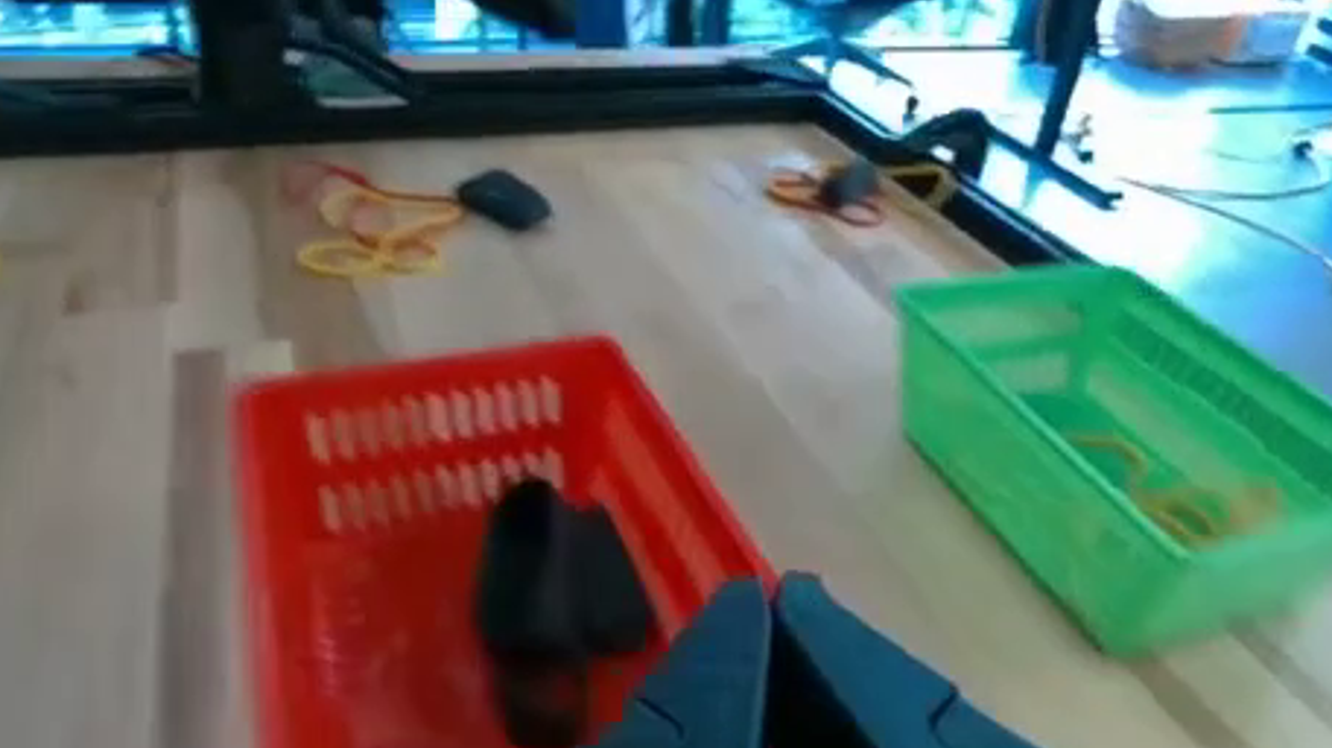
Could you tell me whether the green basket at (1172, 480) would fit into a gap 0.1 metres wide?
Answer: No
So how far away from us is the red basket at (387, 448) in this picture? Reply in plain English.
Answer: About 0.286 metres from the camera.
